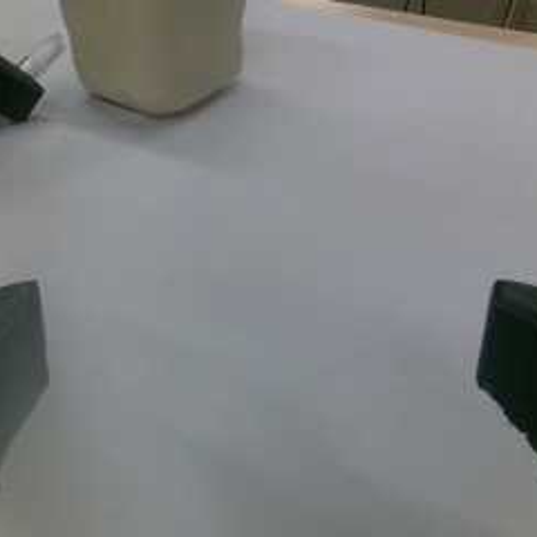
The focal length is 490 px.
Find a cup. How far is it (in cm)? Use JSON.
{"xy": [153, 45], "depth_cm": 23.5}
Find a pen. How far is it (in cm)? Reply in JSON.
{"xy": [36, 52], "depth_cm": 32.3}
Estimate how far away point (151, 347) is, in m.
0.157
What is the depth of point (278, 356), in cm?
15.4
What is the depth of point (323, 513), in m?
0.120
